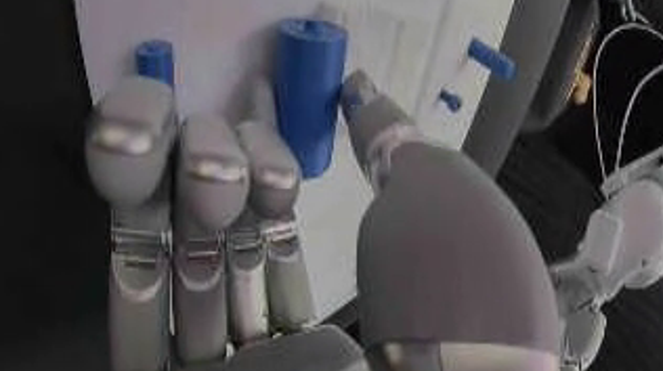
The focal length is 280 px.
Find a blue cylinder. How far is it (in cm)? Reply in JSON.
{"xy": [311, 53], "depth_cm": 10.9}
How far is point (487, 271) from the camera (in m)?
0.05
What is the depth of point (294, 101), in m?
0.12
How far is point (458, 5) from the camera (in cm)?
19.3
